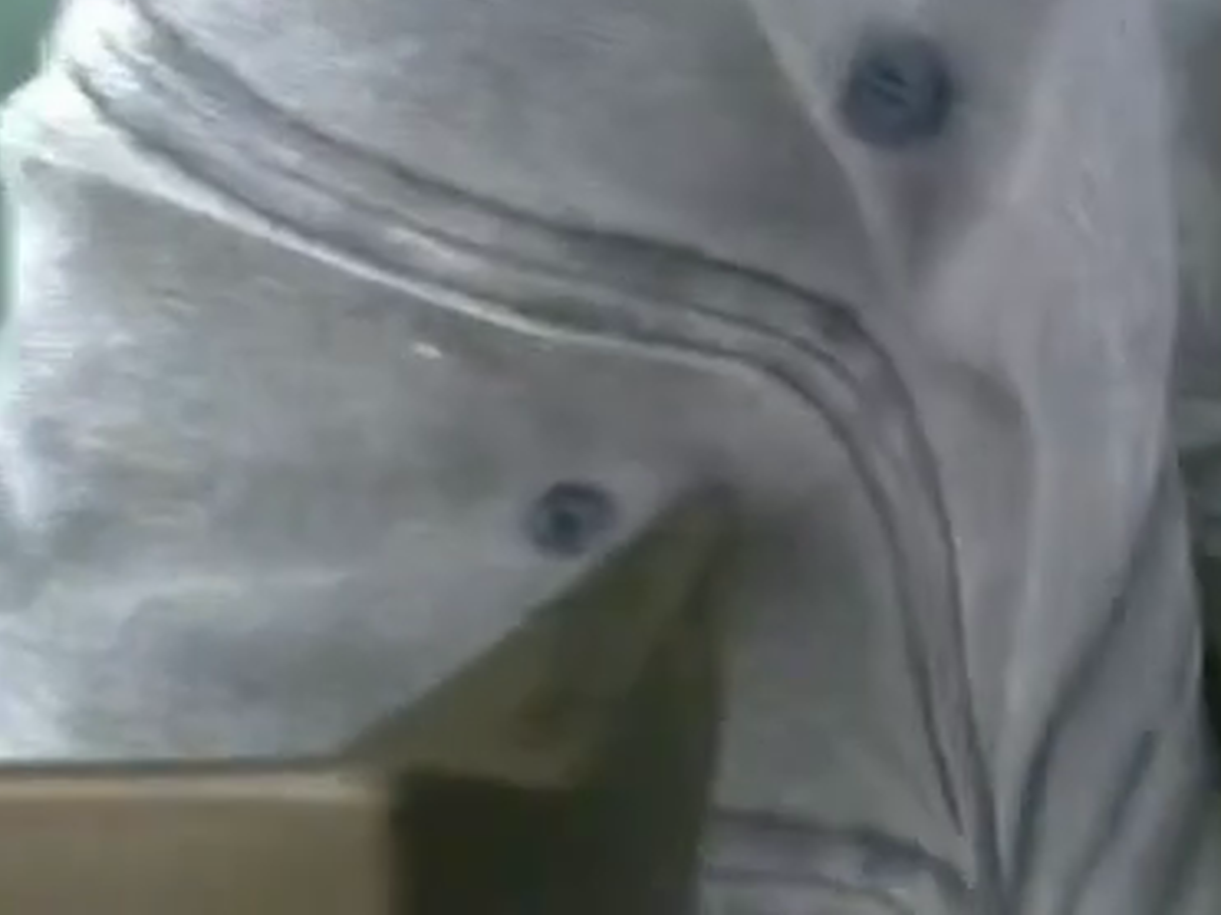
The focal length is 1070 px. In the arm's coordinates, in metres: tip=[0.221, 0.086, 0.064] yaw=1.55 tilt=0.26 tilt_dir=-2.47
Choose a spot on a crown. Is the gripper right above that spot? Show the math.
Crown: pixel (857, 488)
Going straight down, the gripper lands at: (863, 519)
Error right in the image ≈ 0.001 m
Error up in the image ≈ 0.010 m
Image right, in the arm's axes = (cos(yaw), sin(yaw)) = (cos(1.55), sin(1.55)) = (0.021, 1.000)
Image up, in the arm's axes = (-sin(yaw), cos(yaw)) = (-1.000, 0.021)
Move = error right × image right + error up × image up = 0.001 × (0.021, 1.000) + 0.010 × (-1.000, 0.021) = (-0.010, 0.001) m
Target = tip + move = (0.221, 0.086) + (-0.010, 0.001) = (0.211, 0.087) m
Length of the move = √((-0.010)² + 0.001²) = 0.010 m
Lined up (within 0.02 m)? 0.010 < 0.02, so yes
